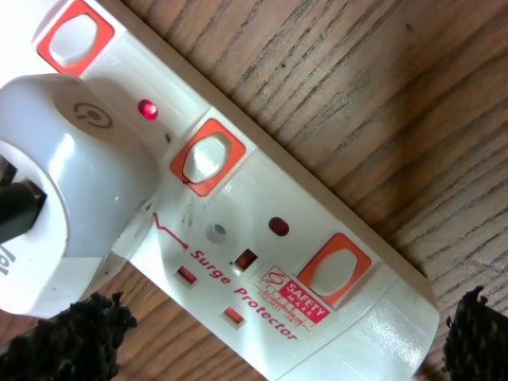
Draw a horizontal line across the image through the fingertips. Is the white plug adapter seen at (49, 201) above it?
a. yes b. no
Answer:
a.
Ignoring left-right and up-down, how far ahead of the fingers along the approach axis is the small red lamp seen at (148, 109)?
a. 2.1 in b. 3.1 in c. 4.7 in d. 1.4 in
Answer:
d.
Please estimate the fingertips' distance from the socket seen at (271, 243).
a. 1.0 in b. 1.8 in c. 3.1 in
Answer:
a.
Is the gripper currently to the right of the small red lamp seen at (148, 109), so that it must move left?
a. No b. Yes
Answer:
b.
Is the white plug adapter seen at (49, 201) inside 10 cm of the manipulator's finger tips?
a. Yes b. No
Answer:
a.
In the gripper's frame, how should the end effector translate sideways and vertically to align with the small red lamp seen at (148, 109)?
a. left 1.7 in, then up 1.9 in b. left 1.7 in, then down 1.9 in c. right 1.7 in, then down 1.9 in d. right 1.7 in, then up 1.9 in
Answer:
a.
